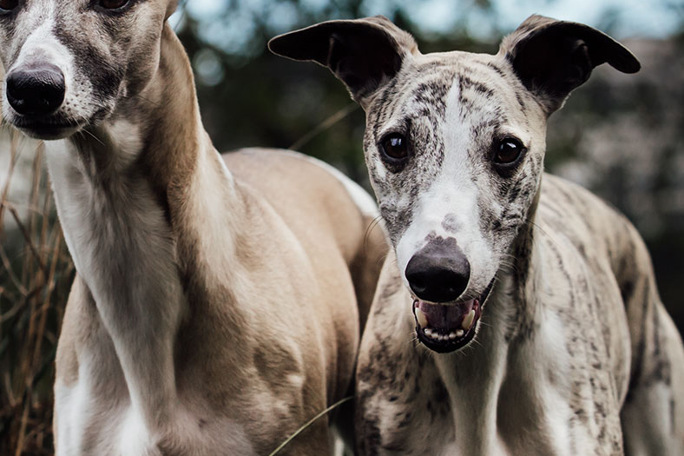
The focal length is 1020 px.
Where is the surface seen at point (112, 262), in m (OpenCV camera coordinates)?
(-0.60, 0.09, 2.66)

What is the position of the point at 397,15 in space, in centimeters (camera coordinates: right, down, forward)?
(39, -149, 720)

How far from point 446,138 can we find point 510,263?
419 mm

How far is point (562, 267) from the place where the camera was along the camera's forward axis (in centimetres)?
309

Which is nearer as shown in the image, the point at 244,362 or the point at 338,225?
the point at 244,362

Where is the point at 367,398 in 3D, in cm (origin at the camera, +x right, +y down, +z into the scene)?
(7, 47, 286)

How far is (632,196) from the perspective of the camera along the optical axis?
11374 millimetres

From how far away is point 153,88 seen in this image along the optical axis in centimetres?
257

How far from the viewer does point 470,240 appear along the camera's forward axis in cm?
230

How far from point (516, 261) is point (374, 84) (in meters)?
0.68

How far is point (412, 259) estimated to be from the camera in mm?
2232

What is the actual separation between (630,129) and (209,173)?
9.26 m

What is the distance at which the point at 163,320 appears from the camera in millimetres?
2662

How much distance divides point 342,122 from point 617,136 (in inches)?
142

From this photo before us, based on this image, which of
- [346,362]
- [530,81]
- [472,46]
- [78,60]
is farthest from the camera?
[472,46]

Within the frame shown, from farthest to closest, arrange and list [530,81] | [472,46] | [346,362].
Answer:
[472,46]
[346,362]
[530,81]

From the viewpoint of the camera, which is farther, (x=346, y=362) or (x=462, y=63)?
(x=346, y=362)

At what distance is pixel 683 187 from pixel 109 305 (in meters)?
9.83

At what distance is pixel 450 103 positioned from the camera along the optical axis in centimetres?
250

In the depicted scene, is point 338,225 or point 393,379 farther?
point 338,225

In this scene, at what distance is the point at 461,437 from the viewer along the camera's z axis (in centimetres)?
269

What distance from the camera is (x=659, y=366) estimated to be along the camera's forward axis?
3.65 metres

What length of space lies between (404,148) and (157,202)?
2.14ft
